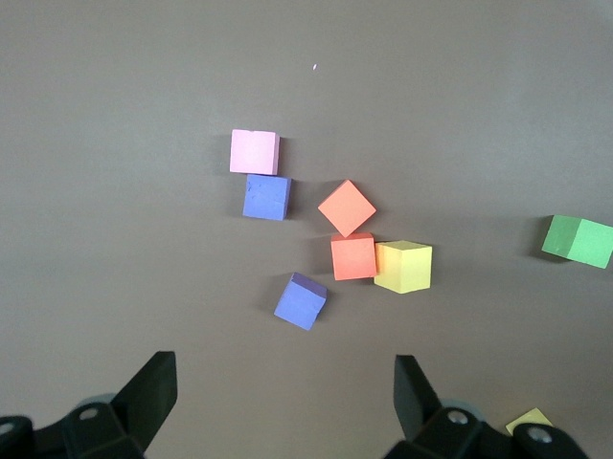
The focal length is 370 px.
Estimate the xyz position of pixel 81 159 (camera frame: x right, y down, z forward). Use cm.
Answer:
(-37.0, -12.1, 59.8)

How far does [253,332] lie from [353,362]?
0.180 m

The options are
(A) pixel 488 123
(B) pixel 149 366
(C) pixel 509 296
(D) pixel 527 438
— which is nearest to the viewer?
(D) pixel 527 438

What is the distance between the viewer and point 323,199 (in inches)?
23.40

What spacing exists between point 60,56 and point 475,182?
680 millimetres

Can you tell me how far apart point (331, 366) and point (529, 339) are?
33.5 centimetres

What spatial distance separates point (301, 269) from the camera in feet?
2.009

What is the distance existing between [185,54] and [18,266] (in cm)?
45.5

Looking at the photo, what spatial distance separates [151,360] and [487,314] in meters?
0.599

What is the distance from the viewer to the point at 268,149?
0.528 meters

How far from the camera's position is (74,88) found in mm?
582

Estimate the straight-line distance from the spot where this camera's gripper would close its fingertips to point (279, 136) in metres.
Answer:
0.445

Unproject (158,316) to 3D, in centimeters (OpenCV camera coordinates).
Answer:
(-25.9, 14.3, 63.3)

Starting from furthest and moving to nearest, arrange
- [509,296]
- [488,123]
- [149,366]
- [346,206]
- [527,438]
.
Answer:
1. [509,296]
2. [488,123]
3. [346,206]
4. [149,366]
5. [527,438]

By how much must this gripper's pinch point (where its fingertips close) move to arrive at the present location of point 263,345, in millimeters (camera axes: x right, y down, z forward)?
(-68, 130, 470)

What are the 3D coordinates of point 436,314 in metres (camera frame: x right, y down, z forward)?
(0.211, 0.134, 0.616)

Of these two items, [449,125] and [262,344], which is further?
[262,344]

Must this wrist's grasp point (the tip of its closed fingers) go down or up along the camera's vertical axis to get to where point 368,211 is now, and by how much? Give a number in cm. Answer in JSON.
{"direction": "up", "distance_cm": 9.3}

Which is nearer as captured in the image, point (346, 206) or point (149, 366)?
point (149, 366)

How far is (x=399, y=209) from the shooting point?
593mm

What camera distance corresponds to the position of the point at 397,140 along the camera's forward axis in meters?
0.577

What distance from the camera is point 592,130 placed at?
0.566 meters

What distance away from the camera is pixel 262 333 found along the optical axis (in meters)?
0.631

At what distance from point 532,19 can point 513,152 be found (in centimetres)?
19.3

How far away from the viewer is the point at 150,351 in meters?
0.643

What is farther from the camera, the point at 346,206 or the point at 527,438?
the point at 346,206

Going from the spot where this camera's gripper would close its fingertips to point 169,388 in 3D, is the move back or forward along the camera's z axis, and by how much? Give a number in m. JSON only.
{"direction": "back", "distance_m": 0.021}
